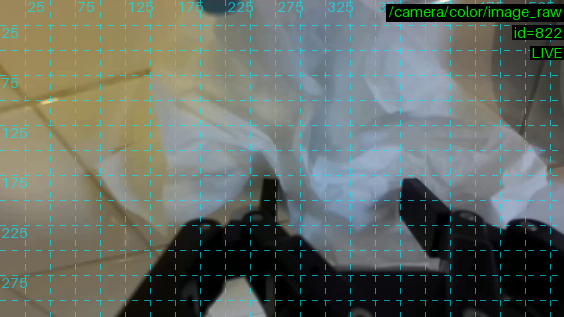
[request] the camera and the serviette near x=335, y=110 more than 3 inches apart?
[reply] Yes.
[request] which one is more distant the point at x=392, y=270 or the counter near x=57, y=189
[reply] counter near x=57, y=189
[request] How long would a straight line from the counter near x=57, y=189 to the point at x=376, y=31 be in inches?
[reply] 6.9
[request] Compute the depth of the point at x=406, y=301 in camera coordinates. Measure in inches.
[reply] 3.3
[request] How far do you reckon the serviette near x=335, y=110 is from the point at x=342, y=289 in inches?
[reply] 3.3
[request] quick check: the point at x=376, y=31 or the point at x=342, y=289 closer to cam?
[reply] point at x=342, y=289
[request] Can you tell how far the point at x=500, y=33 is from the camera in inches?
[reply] 5.3
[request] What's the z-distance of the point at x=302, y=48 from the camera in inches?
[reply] 5.0
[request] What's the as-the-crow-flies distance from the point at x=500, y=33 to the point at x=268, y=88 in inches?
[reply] 3.9
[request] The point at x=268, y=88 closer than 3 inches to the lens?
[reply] No.
